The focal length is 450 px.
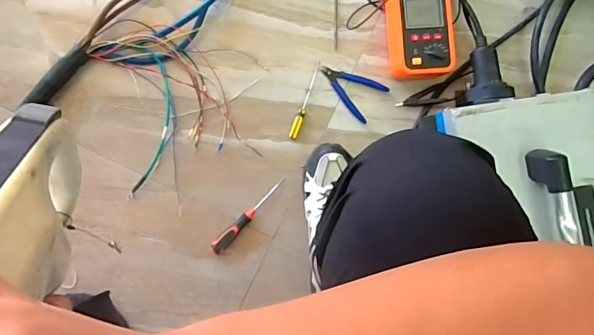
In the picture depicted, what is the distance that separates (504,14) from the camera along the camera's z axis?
0.85 metres

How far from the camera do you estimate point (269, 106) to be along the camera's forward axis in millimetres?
791

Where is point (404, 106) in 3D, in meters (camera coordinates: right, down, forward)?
(0.197, -0.114, 0.810)

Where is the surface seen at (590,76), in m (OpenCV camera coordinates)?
(0.547, -0.171, 0.820)

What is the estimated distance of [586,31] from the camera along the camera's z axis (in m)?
0.86

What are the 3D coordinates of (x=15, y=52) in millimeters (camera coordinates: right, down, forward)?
(-490, -201, 764)

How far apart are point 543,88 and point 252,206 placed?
57.6 cm

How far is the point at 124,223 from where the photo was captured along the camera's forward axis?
0.77 m

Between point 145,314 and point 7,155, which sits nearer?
point 7,155

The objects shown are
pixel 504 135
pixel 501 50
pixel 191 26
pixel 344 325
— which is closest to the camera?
pixel 344 325

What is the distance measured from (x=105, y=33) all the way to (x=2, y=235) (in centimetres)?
65.3

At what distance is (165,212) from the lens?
76.6 centimetres

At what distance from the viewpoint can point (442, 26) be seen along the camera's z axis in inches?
30.08

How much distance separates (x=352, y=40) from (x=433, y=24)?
0.15 meters

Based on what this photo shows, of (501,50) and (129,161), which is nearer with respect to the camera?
(129,161)

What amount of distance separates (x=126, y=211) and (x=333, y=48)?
18.19 inches

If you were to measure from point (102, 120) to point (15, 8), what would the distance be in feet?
0.80

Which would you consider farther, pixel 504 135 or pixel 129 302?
pixel 129 302

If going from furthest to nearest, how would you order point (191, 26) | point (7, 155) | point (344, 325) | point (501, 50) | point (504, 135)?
point (501, 50)
point (191, 26)
point (504, 135)
point (7, 155)
point (344, 325)

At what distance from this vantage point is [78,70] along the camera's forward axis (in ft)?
2.50

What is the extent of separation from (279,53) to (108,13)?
299mm

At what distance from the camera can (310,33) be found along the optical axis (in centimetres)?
80.4

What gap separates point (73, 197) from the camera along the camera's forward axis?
39.4 cm
